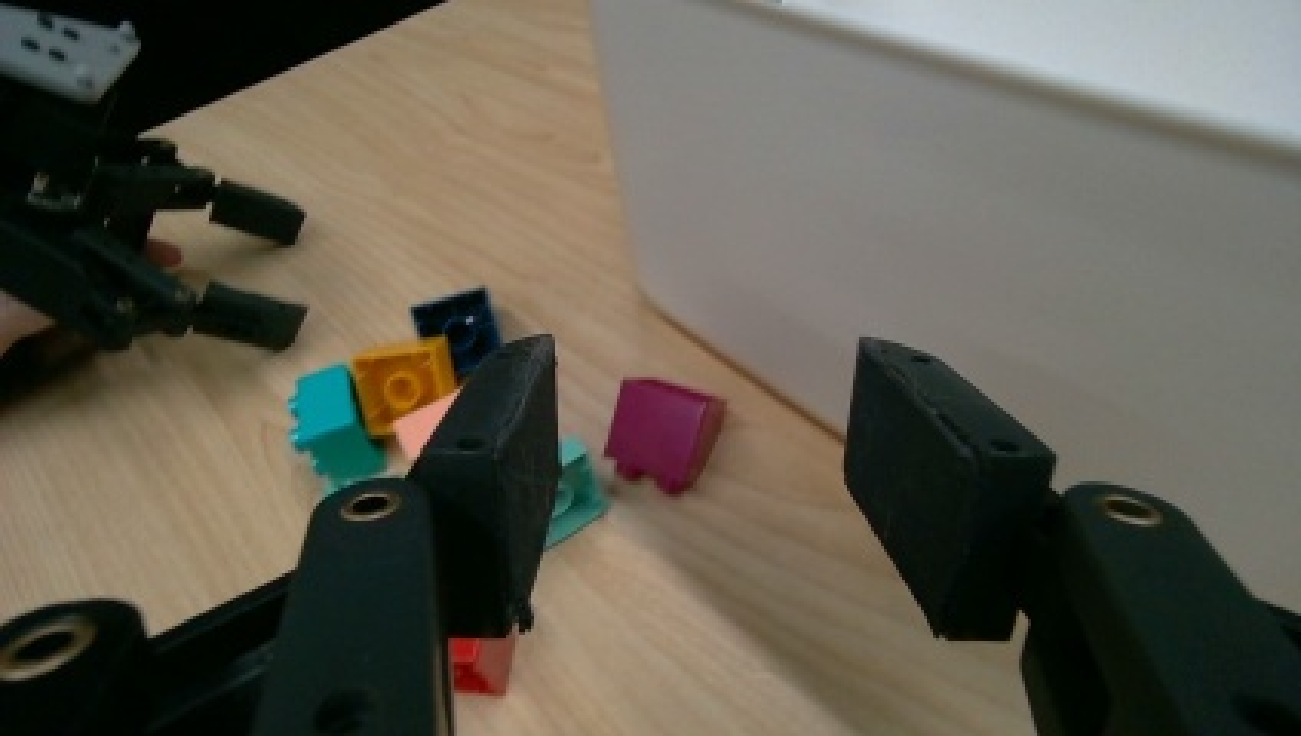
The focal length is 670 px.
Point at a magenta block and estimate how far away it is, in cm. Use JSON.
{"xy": [667, 430], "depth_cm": 22.5}
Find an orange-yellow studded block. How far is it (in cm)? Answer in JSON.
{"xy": [400, 375], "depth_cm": 24.8}
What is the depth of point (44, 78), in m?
0.221
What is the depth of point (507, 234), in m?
0.344
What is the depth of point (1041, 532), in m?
0.072
